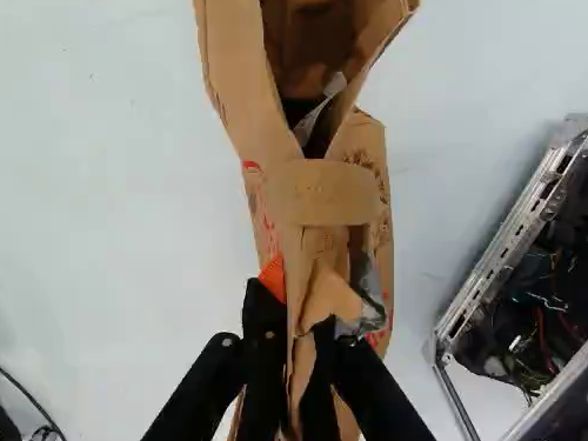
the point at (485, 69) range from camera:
52cm
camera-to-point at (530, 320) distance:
52cm
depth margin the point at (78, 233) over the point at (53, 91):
11cm
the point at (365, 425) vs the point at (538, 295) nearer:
the point at (365, 425)
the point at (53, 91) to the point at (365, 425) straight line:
80cm
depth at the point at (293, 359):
12cm
